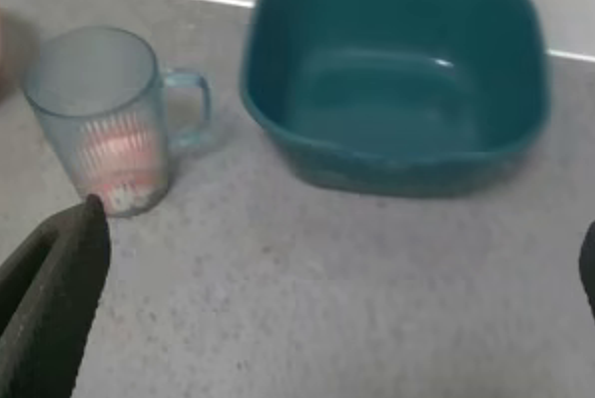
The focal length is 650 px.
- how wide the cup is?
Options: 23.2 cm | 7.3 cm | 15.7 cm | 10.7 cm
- 10.7 cm
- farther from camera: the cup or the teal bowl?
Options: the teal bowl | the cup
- the teal bowl
